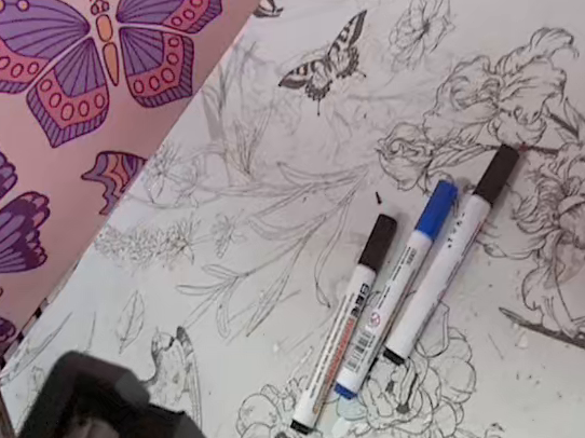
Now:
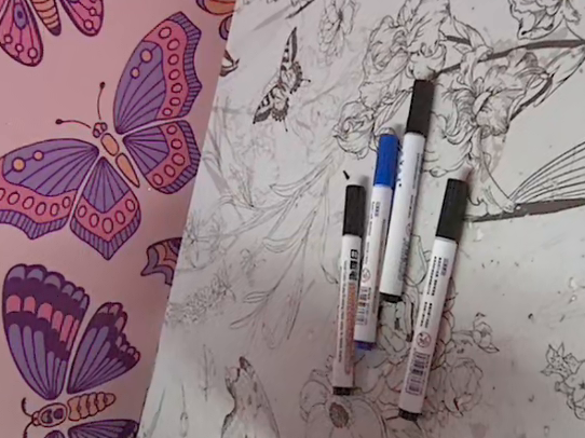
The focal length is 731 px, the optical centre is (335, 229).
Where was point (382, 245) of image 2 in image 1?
[404, 297]
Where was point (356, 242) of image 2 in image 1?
[370, 277]
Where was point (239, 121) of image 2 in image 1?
[261, 74]
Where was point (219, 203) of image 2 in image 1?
[207, 149]
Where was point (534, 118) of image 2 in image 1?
out of view
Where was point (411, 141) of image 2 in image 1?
[476, 205]
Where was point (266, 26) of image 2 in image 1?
out of view
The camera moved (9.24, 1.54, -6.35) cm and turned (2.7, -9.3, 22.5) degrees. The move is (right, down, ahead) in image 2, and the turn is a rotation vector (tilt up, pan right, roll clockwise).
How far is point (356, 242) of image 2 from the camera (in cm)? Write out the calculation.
Match in image 1: (370, 277)
Lens distortion: small
Corrected for the turn = (370, 277) rotated by (-2.7, 9.3, -22.5) degrees = (511, 271)
Shift in x = 511 − 356 = 155 px
Pixels from centre = 511 − 335 = 176 px
Depth = (focal length × move right − pixels from centre × move ahead) ÷ shift = (731 × 9.24 − 176 × (-6.35)) ÷ 155 = (6754.44 − (-1117.6)) ÷ 155 = 7872.04 ÷ 155 = 50.8 cm
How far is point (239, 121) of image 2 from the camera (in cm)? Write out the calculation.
Match in image 1: (261, 74)
Lens distortion: small, but non-square pixels can throw off triangulation
Depth by eye ≈ 70.6 cm
